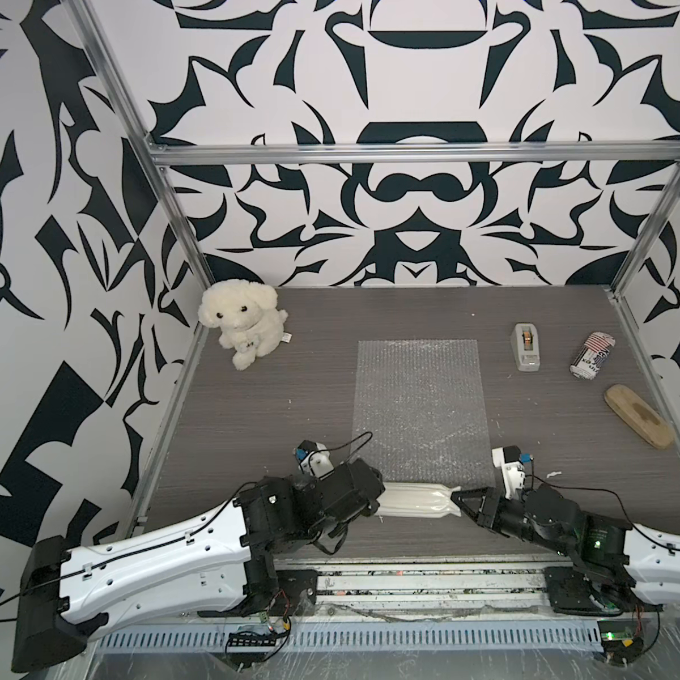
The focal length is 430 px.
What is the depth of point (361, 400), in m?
0.998
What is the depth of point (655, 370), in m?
1.118
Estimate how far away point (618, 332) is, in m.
1.142
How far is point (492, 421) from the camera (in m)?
0.972
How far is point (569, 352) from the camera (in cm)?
106.8
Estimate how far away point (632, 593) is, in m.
0.635
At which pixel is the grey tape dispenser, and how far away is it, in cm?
(526, 338), 105.7 cm
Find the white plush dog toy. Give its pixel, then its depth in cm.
(253, 325), 99.7 cm
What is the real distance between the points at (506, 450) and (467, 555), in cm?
21.7
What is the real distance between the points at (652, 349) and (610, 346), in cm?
17.3
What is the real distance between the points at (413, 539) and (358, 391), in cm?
34.3
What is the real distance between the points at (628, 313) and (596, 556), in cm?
82.8
